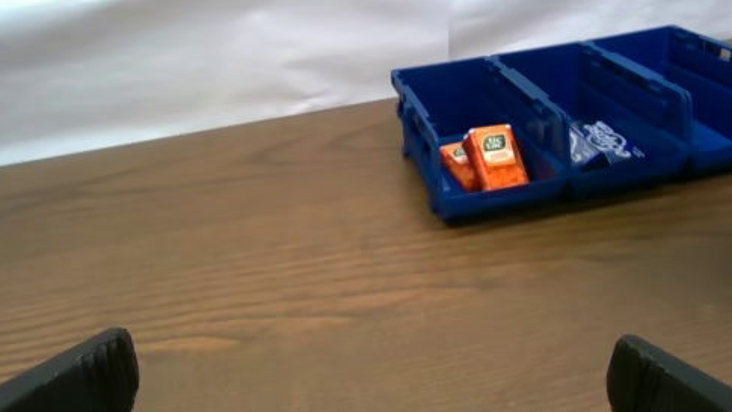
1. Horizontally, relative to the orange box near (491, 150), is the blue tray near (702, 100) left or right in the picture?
right
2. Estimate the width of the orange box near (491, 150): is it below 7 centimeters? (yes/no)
yes
